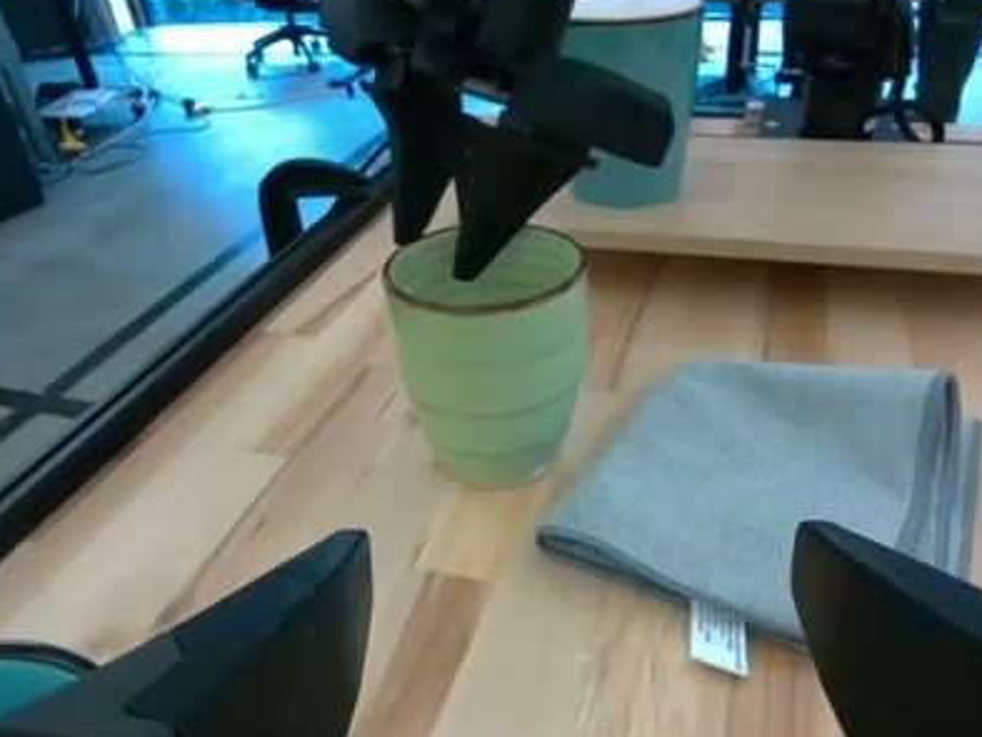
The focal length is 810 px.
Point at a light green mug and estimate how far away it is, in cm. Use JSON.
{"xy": [491, 333], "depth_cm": 32.2}
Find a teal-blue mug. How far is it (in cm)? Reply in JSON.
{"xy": [635, 26], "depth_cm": 46.2}
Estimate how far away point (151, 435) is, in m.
0.445
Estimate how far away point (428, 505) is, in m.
0.383
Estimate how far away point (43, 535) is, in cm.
38.5
